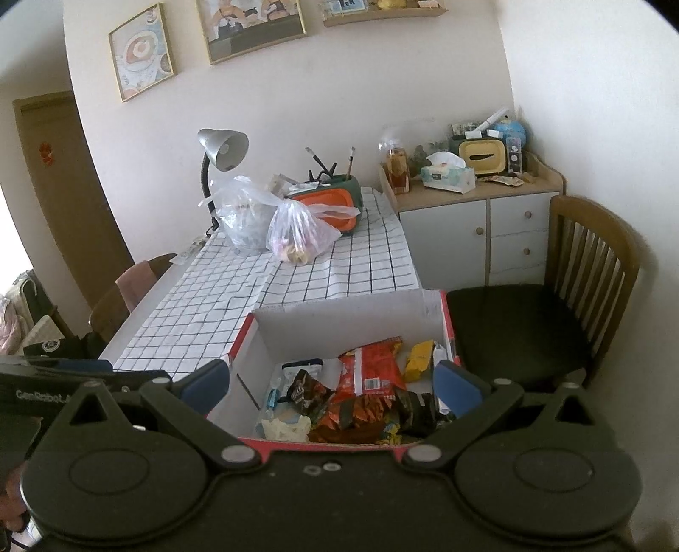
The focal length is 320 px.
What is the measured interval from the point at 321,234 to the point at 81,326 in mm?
2188

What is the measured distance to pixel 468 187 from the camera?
2.910 ft

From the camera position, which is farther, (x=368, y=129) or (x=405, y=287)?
(x=368, y=129)

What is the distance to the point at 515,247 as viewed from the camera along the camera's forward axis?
920 millimetres

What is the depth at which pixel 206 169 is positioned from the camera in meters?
0.992

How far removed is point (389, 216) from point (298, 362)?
1.860ft

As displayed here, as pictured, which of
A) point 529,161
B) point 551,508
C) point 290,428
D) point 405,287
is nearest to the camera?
point 551,508

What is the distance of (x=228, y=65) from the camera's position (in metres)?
0.912

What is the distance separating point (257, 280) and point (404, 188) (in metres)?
0.550

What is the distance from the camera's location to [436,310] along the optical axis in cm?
40.7

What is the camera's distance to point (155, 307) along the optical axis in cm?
76.9

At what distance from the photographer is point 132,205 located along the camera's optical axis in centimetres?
121.4

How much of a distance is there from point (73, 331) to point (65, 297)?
0.258 m

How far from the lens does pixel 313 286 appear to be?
26.80 inches

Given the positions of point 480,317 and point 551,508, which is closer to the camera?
point 551,508

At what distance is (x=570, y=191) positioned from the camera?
782 mm

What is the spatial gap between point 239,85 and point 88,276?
200.4 centimetres

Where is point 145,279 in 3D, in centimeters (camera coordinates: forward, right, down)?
(101.6, -69.1, -3.8)

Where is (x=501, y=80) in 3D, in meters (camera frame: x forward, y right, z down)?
(0.897, 0.645, -0.806)

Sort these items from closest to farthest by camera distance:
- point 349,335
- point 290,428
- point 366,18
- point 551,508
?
point 551,508
point 290,428
point 349,335
point 366,18

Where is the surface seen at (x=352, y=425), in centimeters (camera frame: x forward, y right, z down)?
(30.1, 1.9, 13.8)

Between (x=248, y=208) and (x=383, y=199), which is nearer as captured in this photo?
(x=248, y=208)

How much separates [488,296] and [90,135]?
181.0cm
